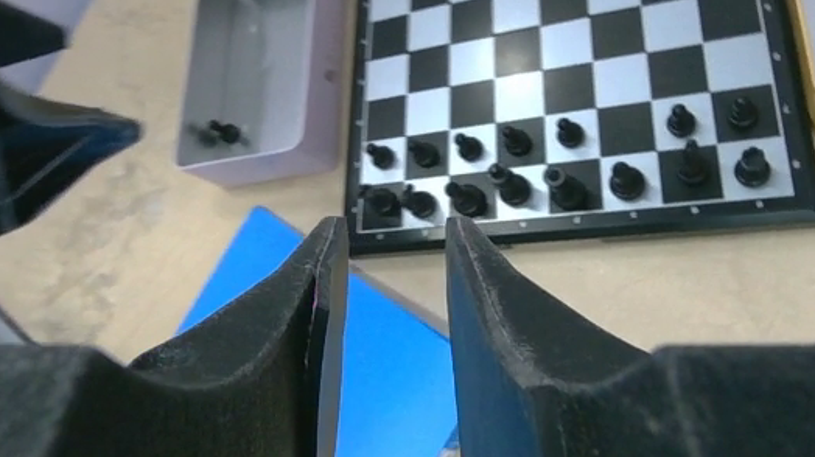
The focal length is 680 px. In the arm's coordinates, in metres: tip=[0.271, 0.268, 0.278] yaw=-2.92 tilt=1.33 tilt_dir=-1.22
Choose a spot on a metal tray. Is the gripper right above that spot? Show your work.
Metal tray: at (265, 83)
Spot straight below the gripper: (614, 358)
Offset right in the image ≈ -0.247 m
Offset up in the image ≈ 0.227 m
Image right, in the arm's axes = (cos(yaw), sin(yaw)) = (cos(-2.92), sin(-2.92)) = (-0.976, -0.220)
Image up, in the arm's axes = (-sin(yaw), cos(yaw)) = (0.220, -0.976)
Move = offset right × image right + offset up × image up = -0.247 × (-0.976, -0.220) + 0.227 × (0.220, -0.976) = (0.291, -0.167) m
Target = tip + move = (0.271, 0.268) + (0.291, -0.167) = (0.562, 0.101) m
Length of the move = √(0.291² + (-0.167)²) = 0.336 m
Lined up (within 0.02 m)? 0.336 ≥ 0.02, so no
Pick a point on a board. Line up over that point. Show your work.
Board: at (598, 24)
Spot straight below the gripper: (614, 358)
Offset right in the image ≈ 0.017 m, ignoring height (the point only appears left of the landing spot because of the viewpoint)
Offset up in the image ≈ 0.199 m
Image right, in the arm's axes = (cos(yaw), sin(yaw)) = (cos(-2.92), sin(-2.92)) = (-0.976, -0.220)
Image up, in the arm's axes = (-sin(yaw), cos(yaw)) = (0.220, -0.976)
Move = offset right × image right + offset up × image up = 0.017 × (-0.976, -0.220) + 0.199 × (0.220, -0.976) = (0.027, -0.198) m
Target = tip + move = (0.271, 0.268) + (0.027, -0.198) = (0.298, 0.070) m
Length of the move = √(0.027² + (-0.198)²) = 0.200 m
Lined up before moving (within 0.02 m)? 0.200 ≥ 0.02, so no
